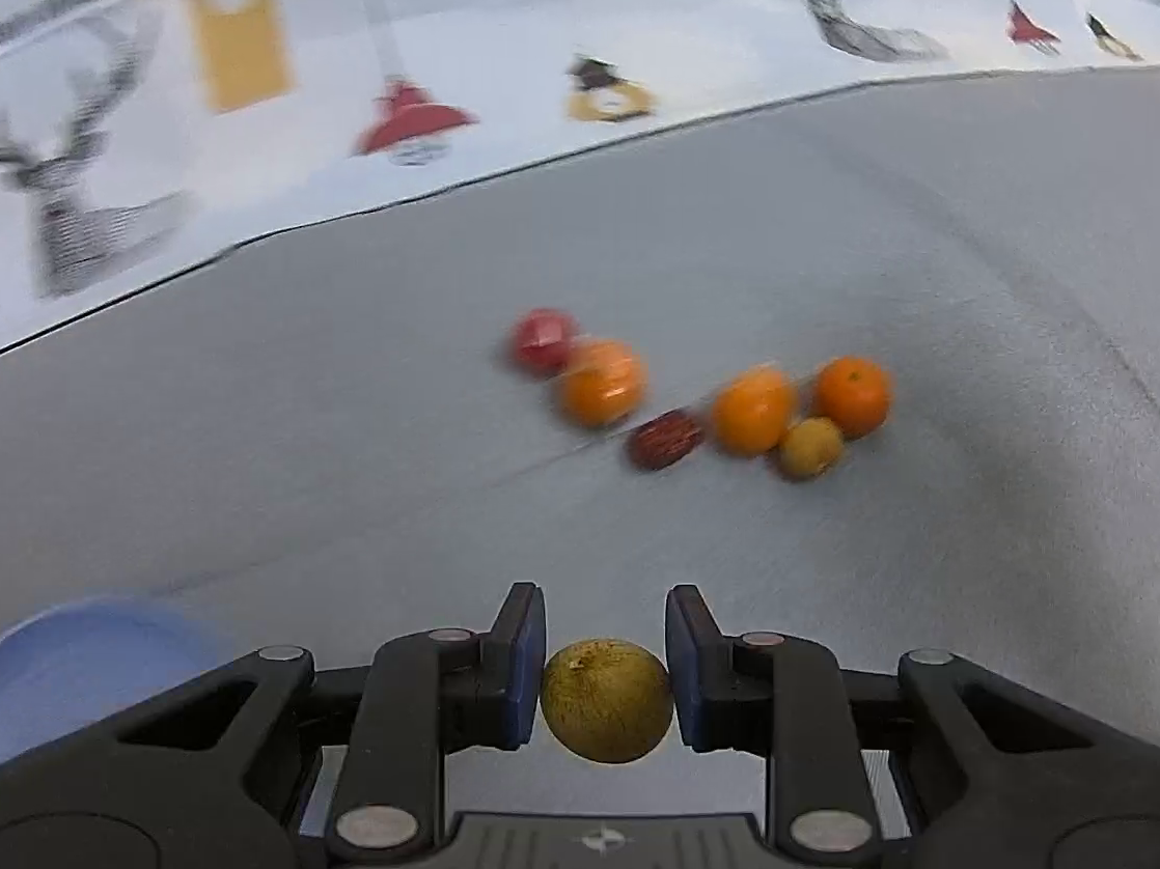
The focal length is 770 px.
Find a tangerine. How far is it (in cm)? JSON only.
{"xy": [853, 396], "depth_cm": 34.0}
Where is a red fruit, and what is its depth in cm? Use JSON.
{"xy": [542, 339], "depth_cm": 35.6}
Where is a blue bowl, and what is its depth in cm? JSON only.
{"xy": [52, 679], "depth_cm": 25.1}
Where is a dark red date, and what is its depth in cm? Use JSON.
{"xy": [666, 438], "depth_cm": 33.6}
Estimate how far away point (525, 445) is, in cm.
34.7
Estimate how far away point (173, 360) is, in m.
0.370
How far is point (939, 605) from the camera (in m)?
0.298
